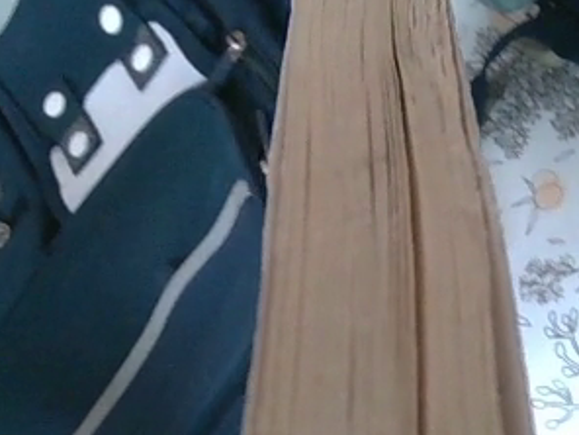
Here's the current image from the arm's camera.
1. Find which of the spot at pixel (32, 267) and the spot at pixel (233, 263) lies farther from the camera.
spot at pixel (32, 267)
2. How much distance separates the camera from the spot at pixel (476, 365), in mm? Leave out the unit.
68
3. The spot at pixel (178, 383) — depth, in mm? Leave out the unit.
301
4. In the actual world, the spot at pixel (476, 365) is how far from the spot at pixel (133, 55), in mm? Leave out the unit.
367
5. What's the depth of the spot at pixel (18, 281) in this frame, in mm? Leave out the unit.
422
